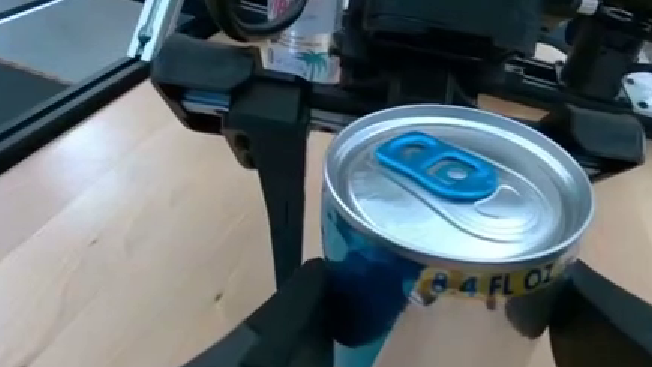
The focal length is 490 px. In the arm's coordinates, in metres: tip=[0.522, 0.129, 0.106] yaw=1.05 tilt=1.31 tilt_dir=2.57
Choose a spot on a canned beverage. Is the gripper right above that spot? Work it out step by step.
Canned beverage: pixel (459, 204)
Where the gripper would land: (436, 288)
Error right in the image: about -0.004 m
Error up in the image: about -0.008 m (as if seen from straight overhead; perspective puts the point's pixel above the landing spot)
Image right, in the arm's axes = (cos(yaw), sin(yaw)) = (cos(1.05), sin(1.05)) = (0.498, 0.867)
Image up, in the arm's axes = (-sin(yaw), cos(yaw)) = (-0.867, 0.498)
Move = error right * image right + error up * image up = -0.004 * (0.498, 0.867) + (-0.008) * (-0.867, 0.498) = (0.005, -0.007) m
New position = tip + move = (0.522, 0.129) + (0.005, -0.007) = (0.527, 0.122) m
Length of the move = sqrt(0.005^2 + (-0.007)^2) = 0.009 m
Lined up (within 0.02 m)? 0.009 < 0.02, so yes
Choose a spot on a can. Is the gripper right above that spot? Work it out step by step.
Can: pixel (299, 56)
Where the gripper would land: (436, 288)
Error right in the image: about -0.070 m
Error up in the image: about 0.287 m
Image right, in the arm's axes = (cos(yaw), sin(yaw)) = (cos(1.05), sin(1.05)) = (0.498, 0.867)
Image up, in the arm's axes = (-sin(yaw), cos(yaw)) = (-0.867, 0.498)
Move = error right * image right + error up * image up = -0.070 * (0.498, 0.867) + 0.287 * (-0.867, 0.498) = (-0.284, 0.082) m
New position = tip + move = (0.522, 0.129) + (-0.284, 0.082) = (0.238, 0.211) m
Length of the move = sqrt((-0.284)^2 + 0.082^2) = 0.296 m
Lined up (within 0.02 m)? 0.296 >= 0.02, so no
